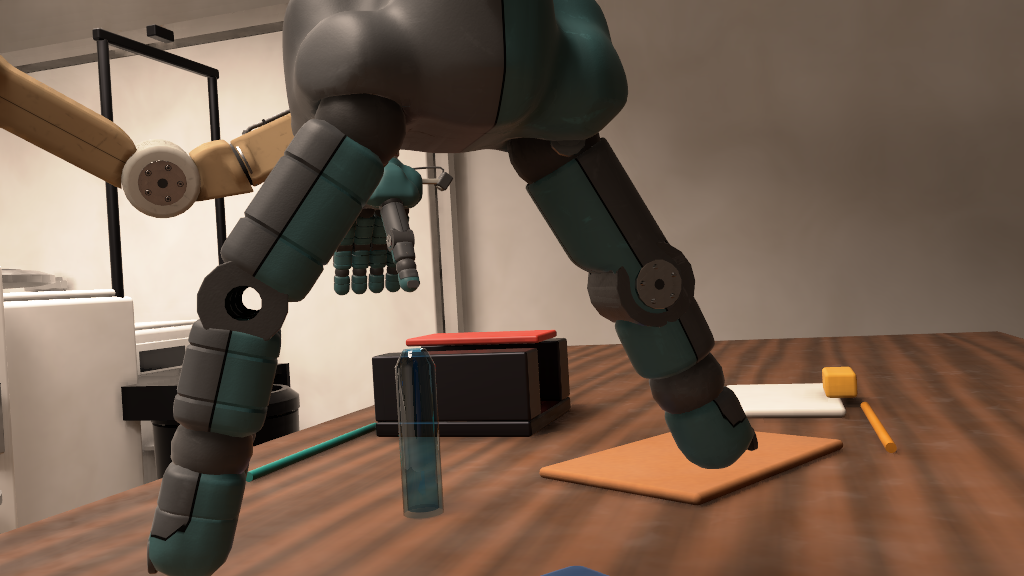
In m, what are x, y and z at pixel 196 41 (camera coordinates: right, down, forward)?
(-1.561, -1.220, 4.189)

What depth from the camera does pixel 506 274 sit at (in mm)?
3792

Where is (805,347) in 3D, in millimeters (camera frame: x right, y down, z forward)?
(513, 104, 1479)

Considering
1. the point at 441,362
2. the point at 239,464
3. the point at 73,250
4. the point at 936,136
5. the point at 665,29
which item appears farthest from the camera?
the point at 73,250

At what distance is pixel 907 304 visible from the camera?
3303 millimetres

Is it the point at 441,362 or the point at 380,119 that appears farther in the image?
the point at 441,362

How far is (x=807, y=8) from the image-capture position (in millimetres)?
3384

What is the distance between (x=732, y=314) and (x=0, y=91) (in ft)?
9.616

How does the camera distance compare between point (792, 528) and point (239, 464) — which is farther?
point (792, 528)

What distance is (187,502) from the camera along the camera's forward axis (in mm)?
233

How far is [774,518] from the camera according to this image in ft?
1.607

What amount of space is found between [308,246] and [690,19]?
355.6 cm

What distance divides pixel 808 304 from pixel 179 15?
131.14 inches

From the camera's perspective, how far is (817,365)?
3.968 ft

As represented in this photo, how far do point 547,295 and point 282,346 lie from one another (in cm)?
126.4

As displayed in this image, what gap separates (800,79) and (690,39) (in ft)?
1.564

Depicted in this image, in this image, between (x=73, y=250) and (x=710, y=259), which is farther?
(x=73, y=250)

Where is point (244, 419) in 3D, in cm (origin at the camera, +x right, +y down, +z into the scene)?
(-7.4, 3.7, 23.5)

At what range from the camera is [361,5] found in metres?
0.273

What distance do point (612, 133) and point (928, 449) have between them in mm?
3094

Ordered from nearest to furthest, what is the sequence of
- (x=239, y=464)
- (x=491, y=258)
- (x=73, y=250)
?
(x=239, y=464), (x=491, y=258), (x=73, y=250)

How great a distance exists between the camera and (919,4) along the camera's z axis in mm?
3263

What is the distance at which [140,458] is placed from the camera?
2.786m
